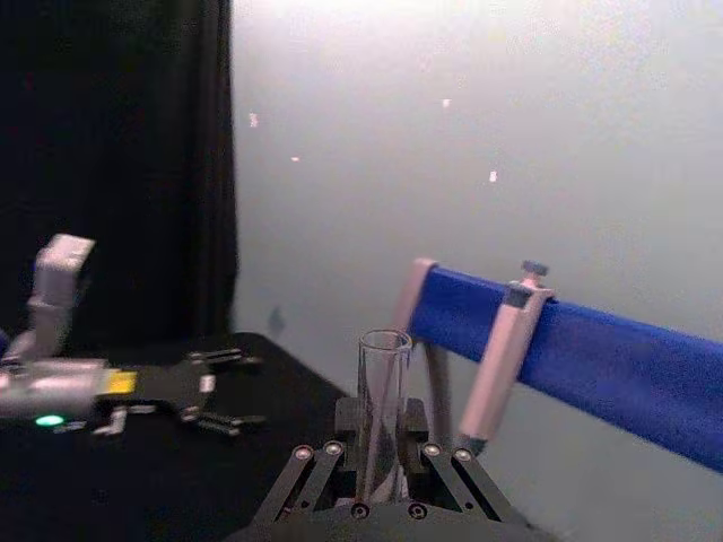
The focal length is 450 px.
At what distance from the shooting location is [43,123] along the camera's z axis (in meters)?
0.80

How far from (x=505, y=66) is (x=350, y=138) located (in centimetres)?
27.4

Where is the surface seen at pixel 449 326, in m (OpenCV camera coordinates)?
(0.081, 0.050, 0.397)

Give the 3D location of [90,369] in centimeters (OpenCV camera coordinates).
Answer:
(-24.2, 8.9, 39.9)

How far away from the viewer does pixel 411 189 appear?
58.8cm

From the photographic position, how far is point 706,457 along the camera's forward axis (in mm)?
244

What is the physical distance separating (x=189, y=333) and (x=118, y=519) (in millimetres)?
661

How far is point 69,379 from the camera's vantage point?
38.5cm

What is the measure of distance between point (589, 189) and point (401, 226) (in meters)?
0.25

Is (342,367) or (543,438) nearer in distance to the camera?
(543,438)

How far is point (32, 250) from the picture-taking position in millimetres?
824

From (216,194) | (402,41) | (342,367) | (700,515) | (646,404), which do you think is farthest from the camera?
(216,194)

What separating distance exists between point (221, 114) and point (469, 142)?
2.208ft

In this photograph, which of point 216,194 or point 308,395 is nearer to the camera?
point 308,395

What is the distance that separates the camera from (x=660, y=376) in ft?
0.88

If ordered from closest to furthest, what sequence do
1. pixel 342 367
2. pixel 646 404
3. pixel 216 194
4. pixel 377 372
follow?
pixel 377 372 < pixel 646 404 < pixel 342 367 < pixel 216 194

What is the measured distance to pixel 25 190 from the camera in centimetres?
80.1

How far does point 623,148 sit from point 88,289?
0.94 m

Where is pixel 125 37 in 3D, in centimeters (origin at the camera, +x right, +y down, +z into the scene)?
(-45.2, -45.4, 85.5)

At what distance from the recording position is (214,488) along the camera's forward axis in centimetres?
48.2

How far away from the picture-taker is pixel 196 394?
16.62 inches

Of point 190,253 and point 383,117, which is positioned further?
point 190,253

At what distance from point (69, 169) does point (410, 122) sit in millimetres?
669
